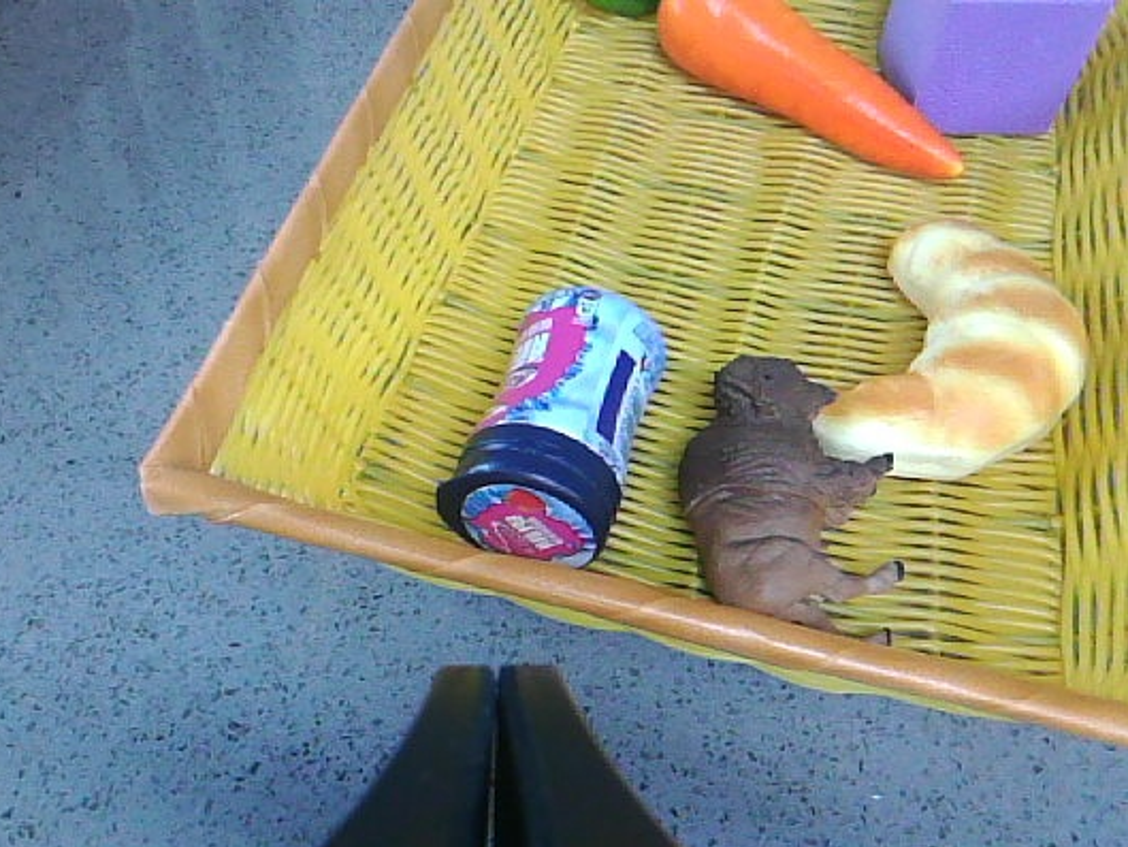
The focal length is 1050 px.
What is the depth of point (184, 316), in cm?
38.2
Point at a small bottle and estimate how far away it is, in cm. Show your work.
Position in the image: (536, 485)
Edge pixels: (499, 395), (628, 461)
Apparent size = sqrt((628 - 499)^2 + (461 - 395)^2) = 145 px
Actual size: about 4.1 cm
Depth = focal length * actual size / apparent size = 1050 * 4.1 / 145 = 29.7 cm
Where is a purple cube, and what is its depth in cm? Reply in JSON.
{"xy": [986, 65], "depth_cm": 40.7}
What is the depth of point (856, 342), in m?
0.37
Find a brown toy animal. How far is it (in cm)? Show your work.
Position in the image: (764, 491)
Edge pixels: (684, 506), (876, 483)
Apparent size = sqrt((876 - 684)^2 + (506 - 483)^2) = 193 px
Actual size: about 5.7 cm
Depth = focal length * actual size / apparent size = 1050 * 5.7 / 193 = 31.0 cm
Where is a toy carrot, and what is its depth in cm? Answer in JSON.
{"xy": [749, 48], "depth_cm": 42.3}
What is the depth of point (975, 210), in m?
0.41
